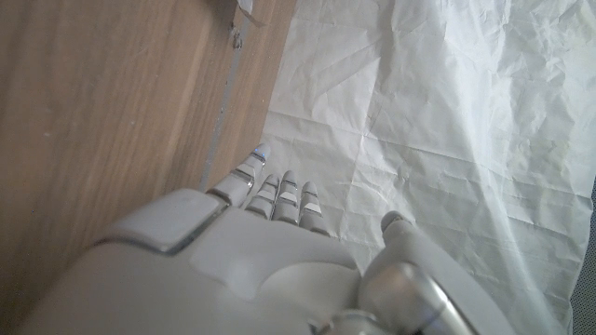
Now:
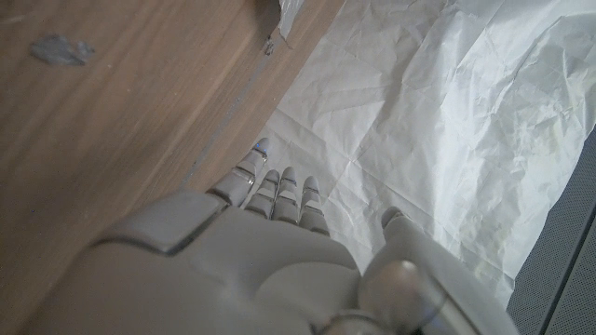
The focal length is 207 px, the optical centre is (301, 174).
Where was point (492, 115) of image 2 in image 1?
[504, 27]
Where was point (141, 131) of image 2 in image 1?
[101, 185]
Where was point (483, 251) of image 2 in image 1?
[543, 179]
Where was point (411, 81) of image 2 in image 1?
[402, 24]
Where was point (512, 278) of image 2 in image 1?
[588, 197]
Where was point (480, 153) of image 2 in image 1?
[505, 72]
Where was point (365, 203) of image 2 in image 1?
[393, 174]
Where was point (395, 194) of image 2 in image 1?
[423, 153]
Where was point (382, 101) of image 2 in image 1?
[377, 59]
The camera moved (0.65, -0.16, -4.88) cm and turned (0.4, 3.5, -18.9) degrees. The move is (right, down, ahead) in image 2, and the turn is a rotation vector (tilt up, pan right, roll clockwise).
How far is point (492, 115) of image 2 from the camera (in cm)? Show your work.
Same point in image 1: (504, 27)
Lens distortion: small, but non-square pixels can throw off triangulation
Depth ≈ 61.3 cm
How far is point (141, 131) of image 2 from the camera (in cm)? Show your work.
Same point in image 1: (101, 185)
Lens distortion: small
With the camera's turn undone = (101, 185) rotated by (-0.4, -3.5, 18.9) degrees = (83, 115)
Shift in x = 83 - 141 = -58 px
Pixels from centre = 83 - 301 = -218 px
Depth = (focal length · move right - pixels from centre · move ahead) / shift = (207 · 0.65 - (-218) · (-4.88)) / (-58) = (134.55 - 1063.84) / (-58) = -929.29 / (-58) = 16.0 cm
